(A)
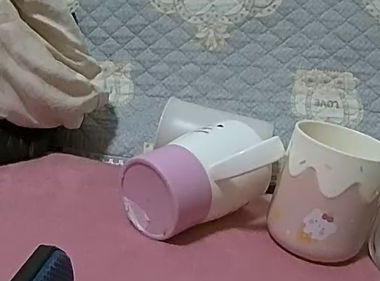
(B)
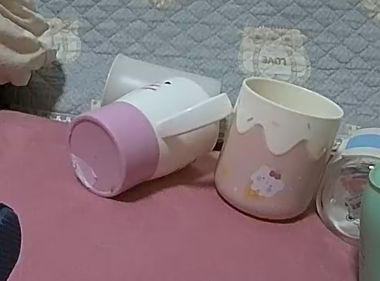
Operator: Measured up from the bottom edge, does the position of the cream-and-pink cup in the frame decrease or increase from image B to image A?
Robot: decrease
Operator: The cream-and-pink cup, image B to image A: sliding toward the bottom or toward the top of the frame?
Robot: toward the bottom
